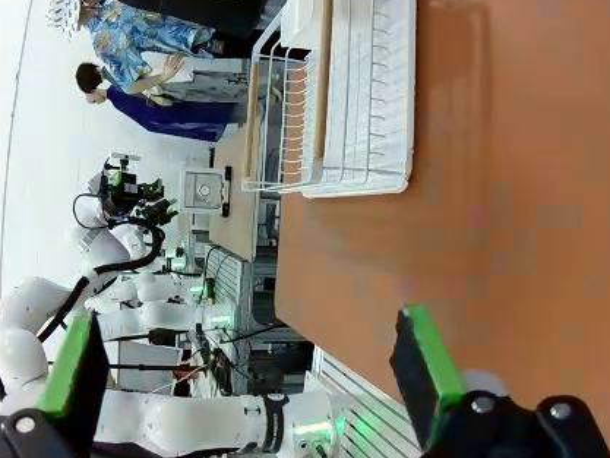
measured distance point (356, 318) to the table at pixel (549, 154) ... 46.6 centimeters
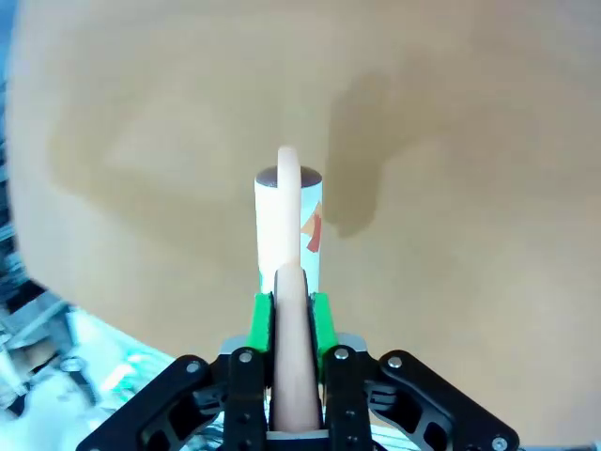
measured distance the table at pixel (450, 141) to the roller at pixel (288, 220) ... 17.5 centimeters
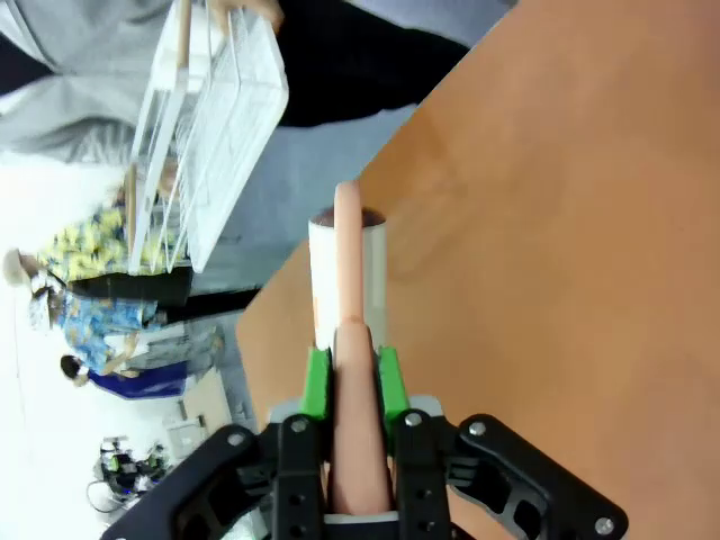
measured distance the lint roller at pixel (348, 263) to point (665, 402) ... 30.4 centimeters
